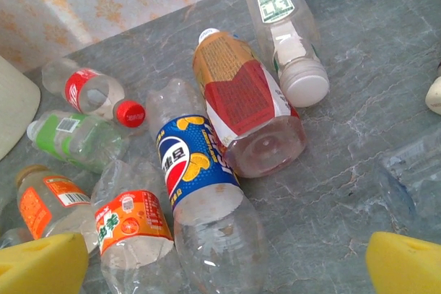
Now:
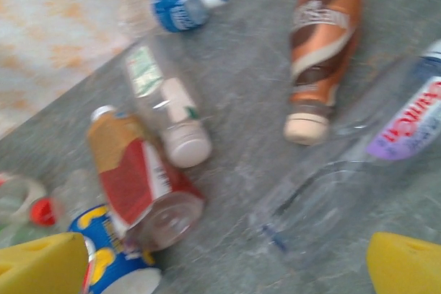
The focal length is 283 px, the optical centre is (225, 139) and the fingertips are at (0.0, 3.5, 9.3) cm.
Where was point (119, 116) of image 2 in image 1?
[235, 37]
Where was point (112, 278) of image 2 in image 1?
[205, 182]
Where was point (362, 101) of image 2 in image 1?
out of view
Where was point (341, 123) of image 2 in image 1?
out of view
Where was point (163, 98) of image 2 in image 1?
[289, 31]
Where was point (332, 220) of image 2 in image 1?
out of view
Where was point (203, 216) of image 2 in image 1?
[299, 159]
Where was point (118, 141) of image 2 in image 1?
[234, 57]
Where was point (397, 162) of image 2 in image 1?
out of view
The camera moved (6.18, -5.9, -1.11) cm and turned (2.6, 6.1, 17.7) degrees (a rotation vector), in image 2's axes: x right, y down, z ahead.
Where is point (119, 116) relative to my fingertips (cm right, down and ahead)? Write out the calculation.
Same point in image 1: (235, 37)
Lens distortion: small
Corrected for the turn = (235, 37) rotated by (-2.6, -6.1, -17.7) degrees = (176, 57)
Shift in y = 57 − 116 = -59 px
Pixels from centre = 57 − 139 = -82 px
Depth = (focal length × move down − pixels from centre × move ahead) / shift = (283 × (-5.9) − (-82) × (-1.11)) / (-59) = (-1669.7 − 91.02) / (-59) = -1760.72 / (-59) = 29.8 cm
Right of the camera = (x − centre x) × depth / focal length = (119 − 225) × 29.8 / 283 = -11.2 cm
Down from the camera = (y − centre y) × depth / focal length = (116 − 139) × 29.8 / 283 = -2.4 cm
From the fingertips = (right, down, depth) − fingertips = (-11.2, -2.4, 29.8) − (0.0, 3.5, 9.3) = (-11.2, -5.9, 20.5) cm
If I closed now, would that point be between the fingertips? no
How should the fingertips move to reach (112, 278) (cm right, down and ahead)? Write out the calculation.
Same point in image 1: (205, 182)
Lens distortion: small
Corrected for the turn = (205, 182) rotated by (-2.6, -6.1, -17.7) degrees = (191, 204)
Shift in x = 191 − 112 = 79 px
Pixels from centre = 191 − 225 = -34 px
Depth = (focal length × move right − pixels from centre × move ahead) / shift = (283 × 6.18 − (-34) × (-1.11)) / 79 = (1748.94 − 37.74) / 79 = 1711.2 / 79 = 21.7 cm
Right of the camera = (x − centre x) × depth / focal length = (112 − 225) × 21.7 / 283 = -8.7 cm
Down from the camera = (y − centre y) × depth / focal length = (278 − 139) × 21.7 / 283 = 10.7 cm
From the fingertips = (right, down, depth) − fingertips = (-8.7, 10.7, 21.7) − (0.0, 3.5, 9.3) = (-8.7, 7.2, 12.4) cm
If I closed now, would that point be between the fingertips? no
